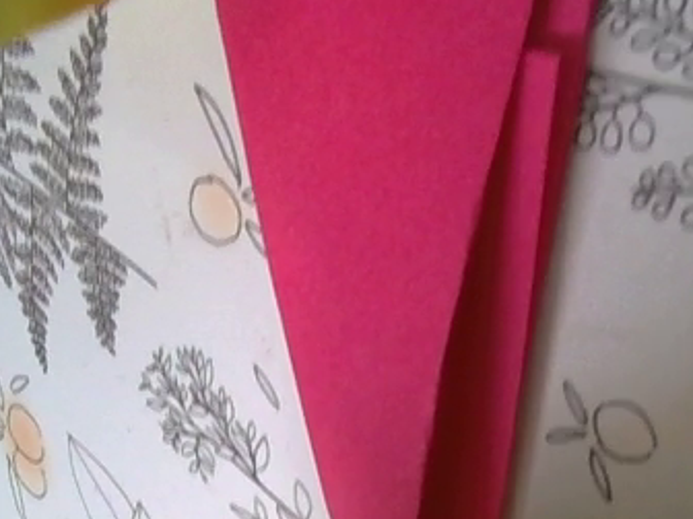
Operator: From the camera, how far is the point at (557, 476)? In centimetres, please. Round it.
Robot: About 7 cm
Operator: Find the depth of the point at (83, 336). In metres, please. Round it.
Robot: About 0.12 m
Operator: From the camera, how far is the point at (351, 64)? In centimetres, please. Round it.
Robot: About 8 cm
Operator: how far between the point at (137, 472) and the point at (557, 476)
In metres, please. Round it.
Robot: About 0.07 m
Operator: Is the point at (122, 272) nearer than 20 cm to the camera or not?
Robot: Yes
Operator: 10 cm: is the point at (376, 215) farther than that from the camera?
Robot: No
